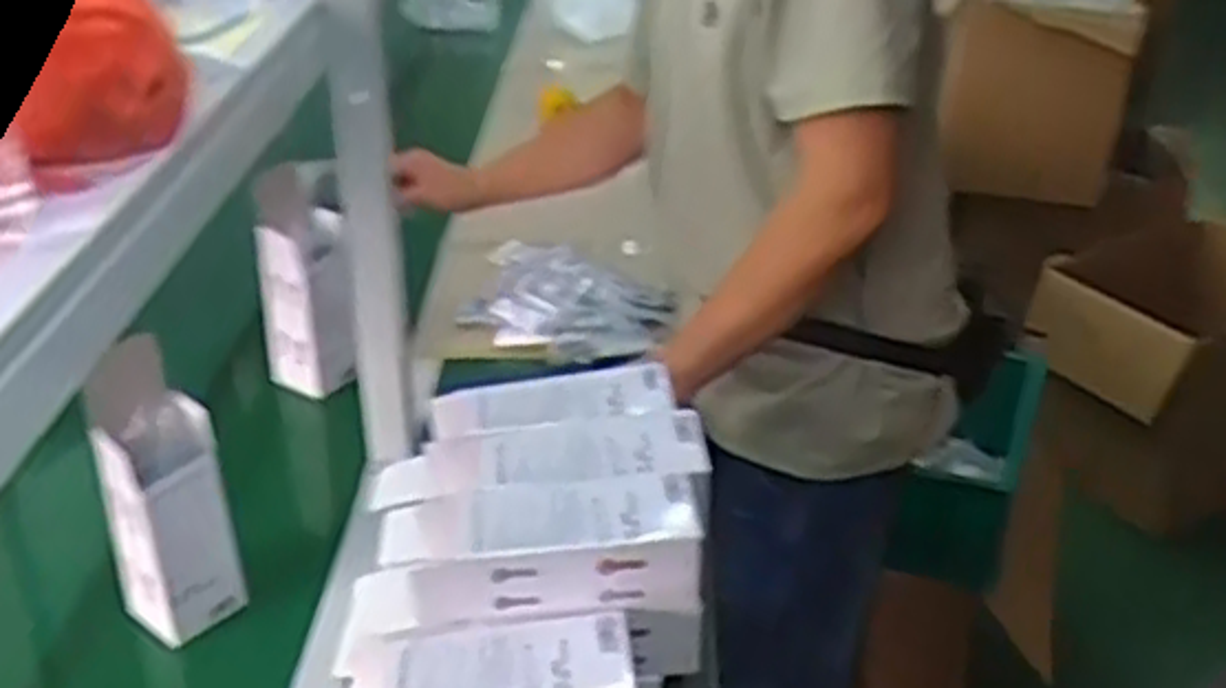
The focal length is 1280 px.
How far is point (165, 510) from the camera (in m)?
0.994
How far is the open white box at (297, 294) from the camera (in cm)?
133.1
